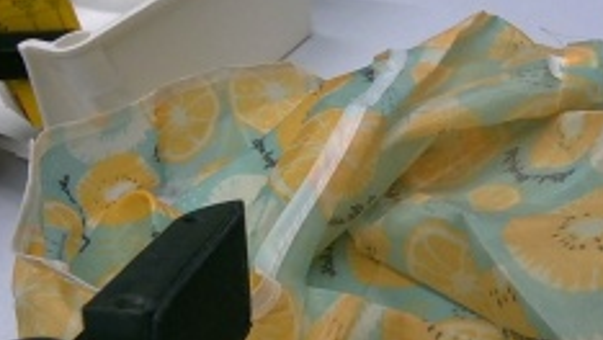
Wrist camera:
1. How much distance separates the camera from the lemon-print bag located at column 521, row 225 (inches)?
about 6.2 inches
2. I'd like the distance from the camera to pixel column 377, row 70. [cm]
about 23.3 centimetres
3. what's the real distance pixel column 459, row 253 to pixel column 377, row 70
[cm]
about 9.5 centimetres
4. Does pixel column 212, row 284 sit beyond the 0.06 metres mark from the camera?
yes
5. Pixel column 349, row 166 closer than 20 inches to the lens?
yes
